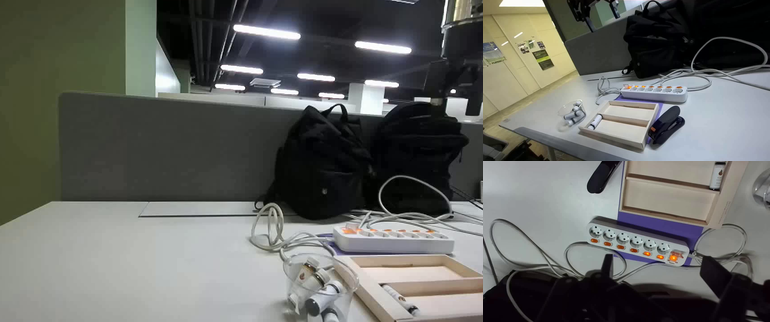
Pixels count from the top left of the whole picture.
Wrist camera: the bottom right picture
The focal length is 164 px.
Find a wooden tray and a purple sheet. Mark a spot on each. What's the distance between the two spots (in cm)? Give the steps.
Wooden tray: at (666, 200), depth ≈ 45.9 cm
Purple sheet: at (653, 224), depth ≈ 50.2 cm
Gap in the image plane ≈ 6.9 cm
Depth gap = 50.2 - 45.9 = 4.3 cm
Straight-line distance = sqrt(gap in the image plane^2 + depth gap^2) = sqrt(6.9^2 + 4.3^2) = 8.1 cm
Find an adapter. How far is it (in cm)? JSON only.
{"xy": [637, 242], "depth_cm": 51.0}
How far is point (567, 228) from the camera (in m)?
0.54
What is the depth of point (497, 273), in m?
0.67
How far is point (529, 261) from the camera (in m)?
0.62
